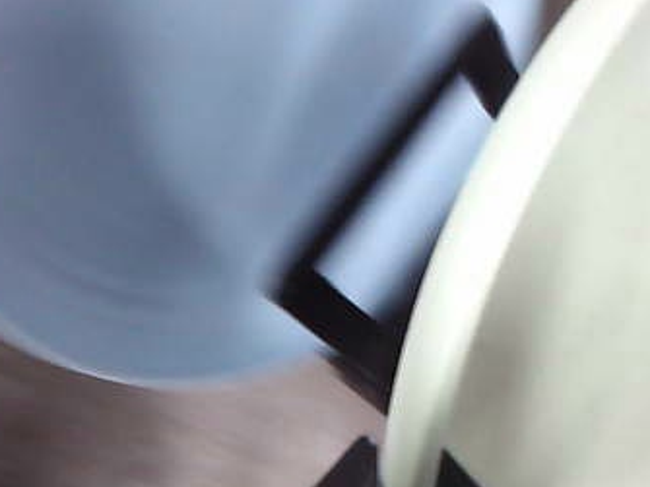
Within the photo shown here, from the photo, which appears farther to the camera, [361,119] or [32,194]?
[361,119]

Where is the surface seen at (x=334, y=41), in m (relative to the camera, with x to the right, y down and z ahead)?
(0.003, -0.063, 0.277)

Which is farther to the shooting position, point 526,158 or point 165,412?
point 165,412

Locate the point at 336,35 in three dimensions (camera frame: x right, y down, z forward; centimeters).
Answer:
(0.4, -6.5, 27.7)

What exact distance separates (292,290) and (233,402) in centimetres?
8.4

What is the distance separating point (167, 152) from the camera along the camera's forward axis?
26.3cm

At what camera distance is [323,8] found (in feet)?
0.890

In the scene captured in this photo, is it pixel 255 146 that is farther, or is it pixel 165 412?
pixel 165 412

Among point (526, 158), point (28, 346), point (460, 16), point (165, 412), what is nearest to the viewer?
point (526, 158)

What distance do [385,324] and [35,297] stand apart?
0.355ft

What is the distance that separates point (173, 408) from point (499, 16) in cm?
18.2

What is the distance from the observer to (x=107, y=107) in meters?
0.248

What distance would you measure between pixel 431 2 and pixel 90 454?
0.205 m

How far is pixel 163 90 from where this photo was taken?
257 millimetres

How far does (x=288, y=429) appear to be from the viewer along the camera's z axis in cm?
31.4

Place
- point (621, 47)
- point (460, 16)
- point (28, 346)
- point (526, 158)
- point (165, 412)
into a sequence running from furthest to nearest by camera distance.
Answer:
point (165, 412) → point (460, 16) → point (28, 346) → point (621, 47) → point (526, 158)

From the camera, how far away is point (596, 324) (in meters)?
0.145

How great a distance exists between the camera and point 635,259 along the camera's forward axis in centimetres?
14.5

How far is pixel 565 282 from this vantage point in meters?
0.137

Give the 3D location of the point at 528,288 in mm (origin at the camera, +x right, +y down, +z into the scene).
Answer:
(31, 7, 132)

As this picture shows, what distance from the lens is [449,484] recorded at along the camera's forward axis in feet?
0.351

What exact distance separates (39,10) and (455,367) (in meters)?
0.171

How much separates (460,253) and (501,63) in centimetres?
18.7
